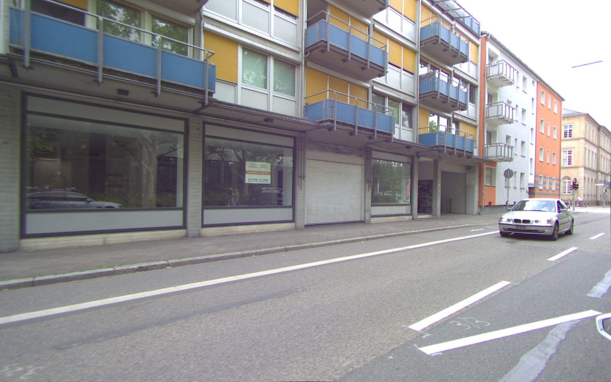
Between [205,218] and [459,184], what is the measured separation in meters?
19.5

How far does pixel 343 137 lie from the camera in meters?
13.4

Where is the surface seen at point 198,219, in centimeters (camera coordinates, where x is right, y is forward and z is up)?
(-326, 931, -76)

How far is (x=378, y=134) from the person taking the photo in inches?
504

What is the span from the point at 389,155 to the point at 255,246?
32.3ft

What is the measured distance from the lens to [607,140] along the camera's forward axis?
65.4 m

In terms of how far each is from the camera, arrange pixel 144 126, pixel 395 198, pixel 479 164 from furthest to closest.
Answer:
pixel 479 164 > pixel 395 198 > pixel 144 126

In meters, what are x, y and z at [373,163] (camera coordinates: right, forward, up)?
(3.82, 18.16, 1.68)

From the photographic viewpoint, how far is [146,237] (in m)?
8.49

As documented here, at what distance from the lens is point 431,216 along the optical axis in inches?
706

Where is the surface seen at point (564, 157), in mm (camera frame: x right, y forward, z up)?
(40653, 49675, 5495)

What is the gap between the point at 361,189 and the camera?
47.1ft

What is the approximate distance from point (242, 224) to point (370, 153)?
7.23 meters

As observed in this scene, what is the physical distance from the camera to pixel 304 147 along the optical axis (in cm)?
1207

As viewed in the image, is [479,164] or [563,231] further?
[479,164]

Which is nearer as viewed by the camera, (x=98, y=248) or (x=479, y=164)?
(x=98, y=248)

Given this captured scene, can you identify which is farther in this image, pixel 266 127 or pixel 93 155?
pixel 93 155

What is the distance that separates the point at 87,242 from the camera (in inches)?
302

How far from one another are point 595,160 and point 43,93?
248 feet

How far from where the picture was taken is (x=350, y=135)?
1308 centimetres

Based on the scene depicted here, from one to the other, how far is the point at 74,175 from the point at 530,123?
38665mm

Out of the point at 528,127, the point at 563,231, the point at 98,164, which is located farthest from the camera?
the point at 528,127

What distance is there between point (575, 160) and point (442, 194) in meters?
39.9
